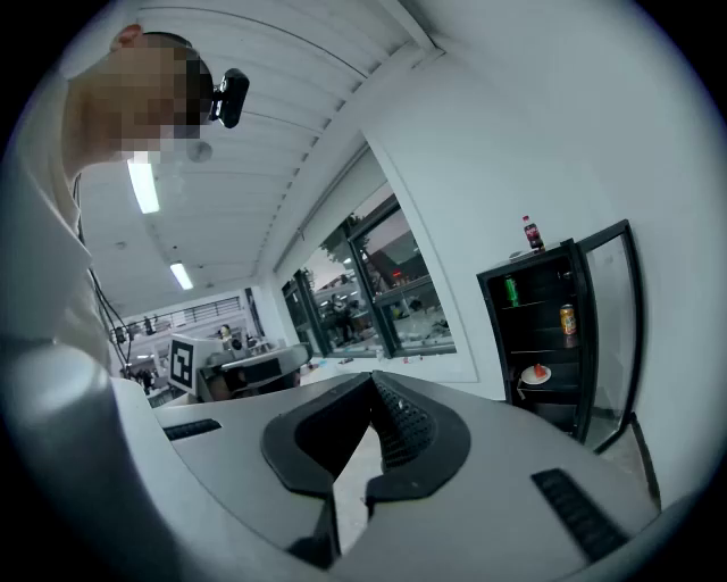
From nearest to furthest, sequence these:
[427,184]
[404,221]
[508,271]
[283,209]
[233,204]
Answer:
1. [508,271]
2. [427,184]
3. [404,221]
4. [233,204]
5. [283,209]

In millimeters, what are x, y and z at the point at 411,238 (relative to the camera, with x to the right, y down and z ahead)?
(362, -480, 1523)

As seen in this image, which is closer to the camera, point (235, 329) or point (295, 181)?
point (295, 181)

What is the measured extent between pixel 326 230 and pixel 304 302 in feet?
4.99

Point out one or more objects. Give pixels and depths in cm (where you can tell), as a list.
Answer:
- orange can [568,318]
- green can [510,292]: 64.0 cm

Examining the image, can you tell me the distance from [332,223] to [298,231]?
92.1 cm

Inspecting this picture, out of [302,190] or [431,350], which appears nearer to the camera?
[431,350]

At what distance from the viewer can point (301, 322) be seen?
135.42 inches

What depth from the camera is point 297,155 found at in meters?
1.62

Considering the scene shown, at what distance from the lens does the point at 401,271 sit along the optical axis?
1669 mm

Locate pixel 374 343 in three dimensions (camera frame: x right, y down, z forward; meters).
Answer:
(0.025, 0.705, 2.204)

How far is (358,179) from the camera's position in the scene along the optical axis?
164.5 cm

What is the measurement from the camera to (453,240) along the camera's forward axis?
1001 mm

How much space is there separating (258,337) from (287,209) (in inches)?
148.09

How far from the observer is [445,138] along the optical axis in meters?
0.84

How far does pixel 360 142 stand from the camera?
1398mm

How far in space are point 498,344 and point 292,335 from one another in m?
3.92

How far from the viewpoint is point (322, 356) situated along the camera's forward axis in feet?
10.18
